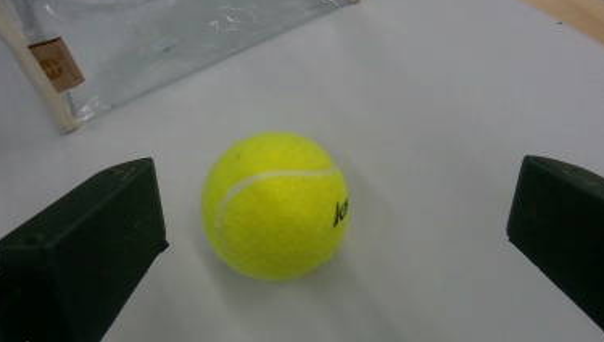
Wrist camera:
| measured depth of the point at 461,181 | 20 centimeters |
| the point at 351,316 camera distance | 17 centimeters |
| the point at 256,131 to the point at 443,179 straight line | 12 centimeters |
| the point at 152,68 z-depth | 26 centimeters |
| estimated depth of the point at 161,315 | 17 centimeters |
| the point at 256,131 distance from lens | 23 centimeters |
